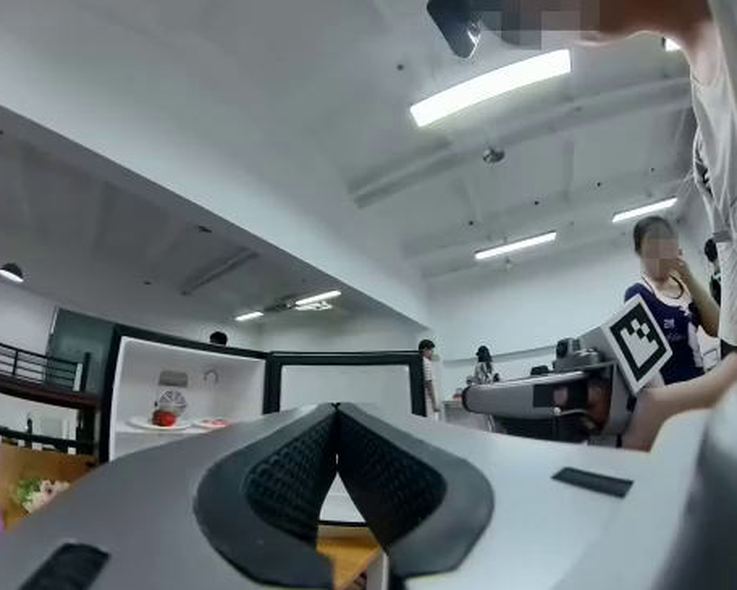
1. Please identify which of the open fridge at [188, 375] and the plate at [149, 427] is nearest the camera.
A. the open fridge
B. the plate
B.
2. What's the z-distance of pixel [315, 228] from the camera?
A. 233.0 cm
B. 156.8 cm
A.
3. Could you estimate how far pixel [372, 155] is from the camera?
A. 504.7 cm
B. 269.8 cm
B.
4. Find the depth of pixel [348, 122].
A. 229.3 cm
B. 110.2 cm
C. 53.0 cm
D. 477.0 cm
A.
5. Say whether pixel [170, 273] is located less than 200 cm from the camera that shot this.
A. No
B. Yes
A.
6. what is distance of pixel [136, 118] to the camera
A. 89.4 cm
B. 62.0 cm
A.
